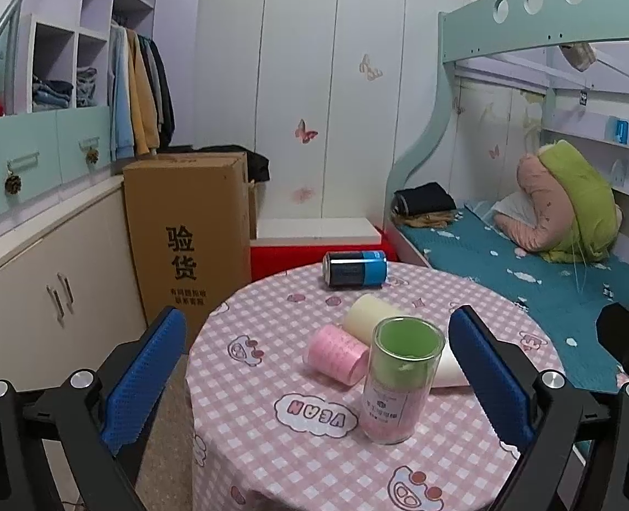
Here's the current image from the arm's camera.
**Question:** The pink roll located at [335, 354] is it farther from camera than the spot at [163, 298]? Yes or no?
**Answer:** No.

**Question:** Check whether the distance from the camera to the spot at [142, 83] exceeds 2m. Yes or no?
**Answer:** No.

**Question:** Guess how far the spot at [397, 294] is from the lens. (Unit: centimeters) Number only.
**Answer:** 61.4

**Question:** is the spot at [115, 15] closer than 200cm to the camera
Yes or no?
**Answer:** Yes.

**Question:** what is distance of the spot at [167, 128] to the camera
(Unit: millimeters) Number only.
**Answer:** 1472

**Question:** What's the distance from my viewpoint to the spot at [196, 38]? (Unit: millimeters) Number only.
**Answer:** 1449

